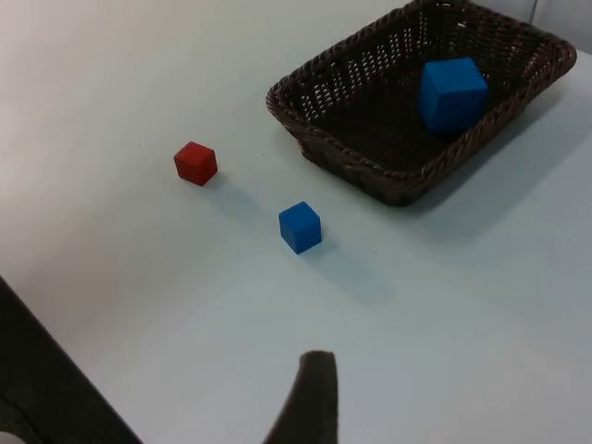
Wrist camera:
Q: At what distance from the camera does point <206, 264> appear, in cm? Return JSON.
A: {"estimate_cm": 49.9}
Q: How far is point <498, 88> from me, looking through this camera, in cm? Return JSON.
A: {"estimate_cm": 63.4}
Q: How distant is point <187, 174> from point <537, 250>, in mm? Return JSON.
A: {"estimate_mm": 334}
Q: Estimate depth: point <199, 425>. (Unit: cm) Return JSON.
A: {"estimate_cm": 40.2}
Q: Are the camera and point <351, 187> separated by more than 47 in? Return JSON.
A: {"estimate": false}
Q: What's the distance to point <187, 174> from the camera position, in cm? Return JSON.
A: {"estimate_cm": 56.1}
